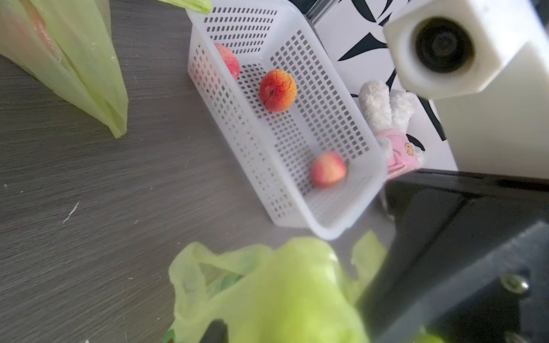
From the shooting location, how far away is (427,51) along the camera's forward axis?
0.326 feet

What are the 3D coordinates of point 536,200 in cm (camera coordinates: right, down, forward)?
(8.4, 0.9, 9.2)

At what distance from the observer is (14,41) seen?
0.679 feet

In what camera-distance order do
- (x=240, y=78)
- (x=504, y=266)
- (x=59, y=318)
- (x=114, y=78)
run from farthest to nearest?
1. (x=240, y=78)
2. (x=114, y=78)
3. (x=59, y=318)
4. (x=504, y=266)

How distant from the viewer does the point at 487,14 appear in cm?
7.9

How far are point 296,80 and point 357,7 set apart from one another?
38.0 cm

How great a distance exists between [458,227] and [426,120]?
713 mm

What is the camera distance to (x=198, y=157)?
383 millimetres

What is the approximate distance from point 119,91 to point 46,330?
220mm

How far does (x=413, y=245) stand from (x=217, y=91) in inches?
12.86

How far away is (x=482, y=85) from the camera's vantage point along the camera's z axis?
8.8 cm

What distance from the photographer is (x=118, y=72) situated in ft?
0.92

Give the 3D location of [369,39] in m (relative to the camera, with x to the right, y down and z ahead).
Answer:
(0.255, -0.335, 0.774)

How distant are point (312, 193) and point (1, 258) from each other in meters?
0.41

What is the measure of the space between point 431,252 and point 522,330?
0.04 meters

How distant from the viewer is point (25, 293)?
0.22 metres

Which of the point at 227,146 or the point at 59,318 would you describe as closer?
the point at 59,318

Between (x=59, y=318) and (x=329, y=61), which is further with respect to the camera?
(x=329, y=61)

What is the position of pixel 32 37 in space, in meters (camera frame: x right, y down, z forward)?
(-0.192, -0.099, 0.212)

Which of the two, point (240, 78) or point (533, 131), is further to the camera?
point (240, 78)

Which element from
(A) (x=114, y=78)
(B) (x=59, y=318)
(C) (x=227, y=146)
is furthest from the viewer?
(C) (x=227, y=146)

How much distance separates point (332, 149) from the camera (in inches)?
21.72

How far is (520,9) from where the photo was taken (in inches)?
3.22
